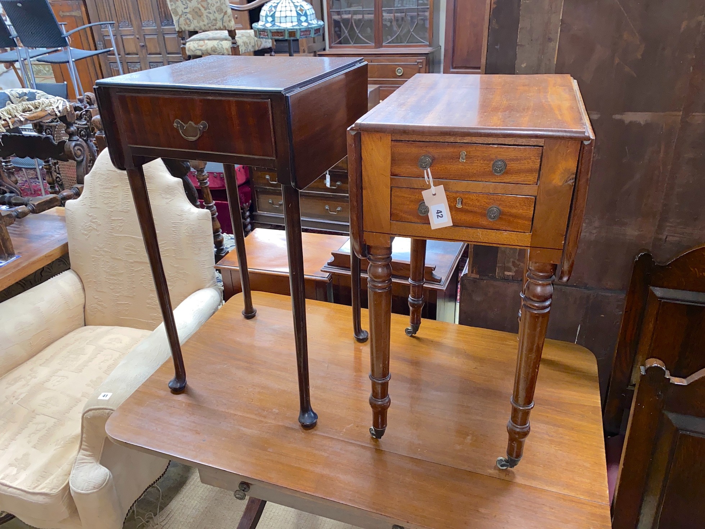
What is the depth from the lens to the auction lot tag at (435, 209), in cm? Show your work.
Edge pixels: (432, 186), (443, 227)
Actual size across the view ≈ 6.7 cm
Apparent size = √((443 - 432)² + (227 - 186)²) = 42 px
Focal length ≈ 490 px
Depth = focal length × actual size / apparent size = 490 × 6.7 / 42 = 78.2 cm
